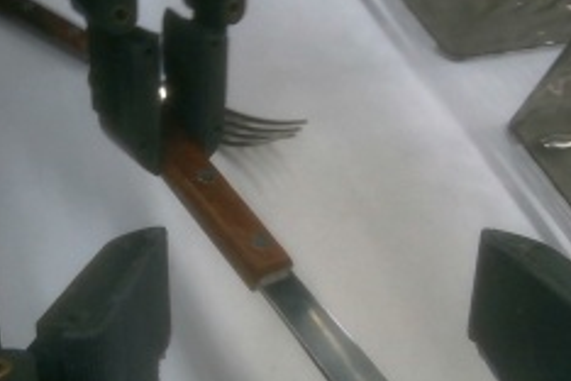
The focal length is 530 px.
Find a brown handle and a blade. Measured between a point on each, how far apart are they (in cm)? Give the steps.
Brown handle: pixel (235, 230), depth ~ 14.6 cm
Blade: pixel (313, 330), depth ~ 13.7 cm
Difference across the image ~ 3.3 cm
Depth difference = 14.6 - 13.7 = 0.9 cm
Total distance = sqrt(difference across the image**2 + depth difference**2) = sqrt(3.3**2 + 0.9**2) = 3.4 cm
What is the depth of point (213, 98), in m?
0.163
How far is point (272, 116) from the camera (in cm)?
24.7
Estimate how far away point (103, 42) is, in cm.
13.8
